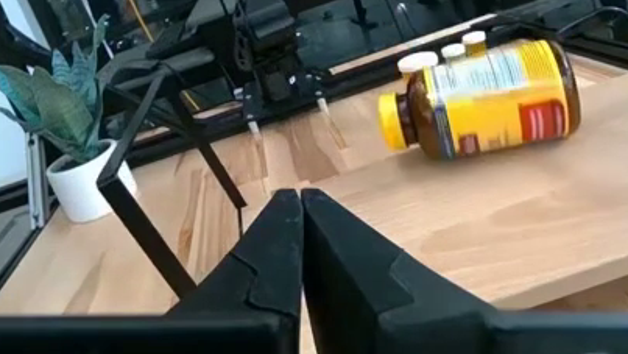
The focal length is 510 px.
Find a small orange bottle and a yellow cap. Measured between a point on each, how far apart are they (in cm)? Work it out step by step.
Small orange bottle: at (494, 100), depth ≈ 36.2 cm
Yellow cap: at (391, 128), depth ≈ 41.8 cm
Gap across the image ≈ 6.3 cm
Depth gap = 41.8 − 36.2 = 5.6 cm
Total distance = √(gap across the image² + depth gap²) = √(6.3² + 5.6²) = 8.4 cm
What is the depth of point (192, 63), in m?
1.141
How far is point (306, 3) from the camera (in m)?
1.100
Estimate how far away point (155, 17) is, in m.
3.617
